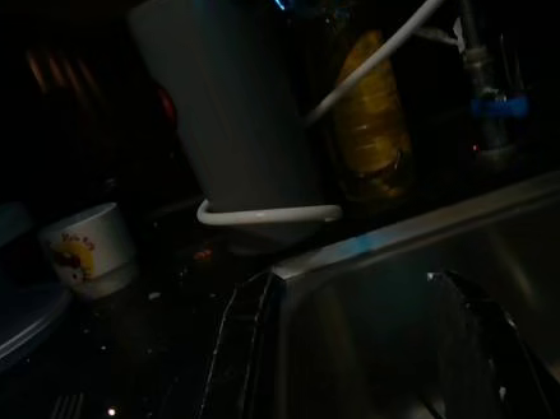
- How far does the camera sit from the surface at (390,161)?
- 53 centimetres
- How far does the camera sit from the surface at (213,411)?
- 7 centimetres
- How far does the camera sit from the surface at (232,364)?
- 7 centimetres
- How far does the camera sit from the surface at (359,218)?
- 50 centimetres
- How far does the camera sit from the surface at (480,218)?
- 46 centimetres
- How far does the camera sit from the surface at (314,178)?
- 50 centimetres
